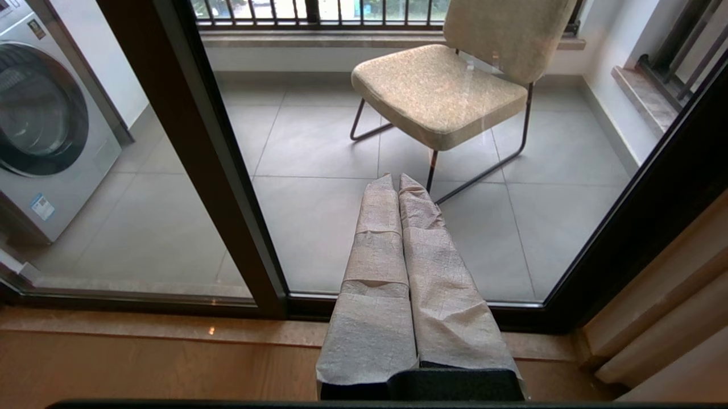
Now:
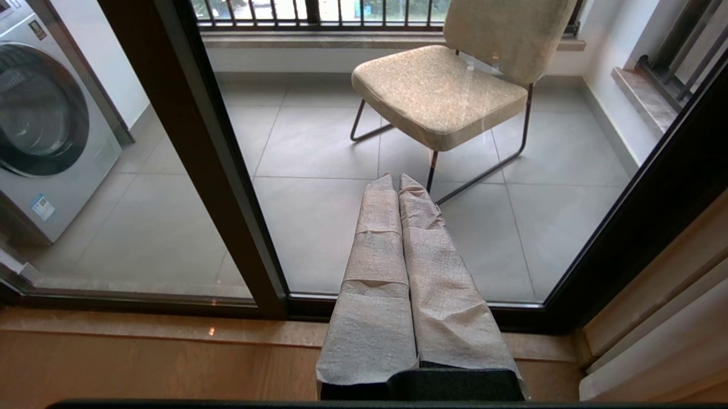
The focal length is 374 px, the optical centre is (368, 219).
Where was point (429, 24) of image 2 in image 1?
[428, 23]
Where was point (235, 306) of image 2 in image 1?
[235, 306]
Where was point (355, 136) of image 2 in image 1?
[354, 135]
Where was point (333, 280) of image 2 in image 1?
[332, 279]
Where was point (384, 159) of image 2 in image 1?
[384, 158]
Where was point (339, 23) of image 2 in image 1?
[338, 22]
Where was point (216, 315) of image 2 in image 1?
[216, 315]
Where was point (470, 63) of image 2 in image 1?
[469, 63]
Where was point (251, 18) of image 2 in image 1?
[251, 17]
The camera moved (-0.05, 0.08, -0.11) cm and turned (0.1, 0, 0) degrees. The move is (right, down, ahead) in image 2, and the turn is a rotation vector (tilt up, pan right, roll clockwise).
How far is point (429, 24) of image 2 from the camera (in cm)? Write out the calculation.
Match in image 1: (428, 23)
Lens distortion: small
With the camera's turn undone = (428, 23) rotated by (-0.1, 0, 0) degrees = (428, 24)
Disparity in x = 428 - 429 = -1 px, too small to triangulate
Depth by eye ≈ 175.3 cm
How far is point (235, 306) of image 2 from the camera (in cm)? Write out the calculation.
Match in image 1: (235, 306)
Lens distortion: small
With the camera's turn undone = (235, 306) rotated by (-0.1, 0, 0) degrees = (235, 307)
Disparity in y = 307 - 306 = 1 px, too small to triangulate
Depth by eye ≈ 120.0 cm
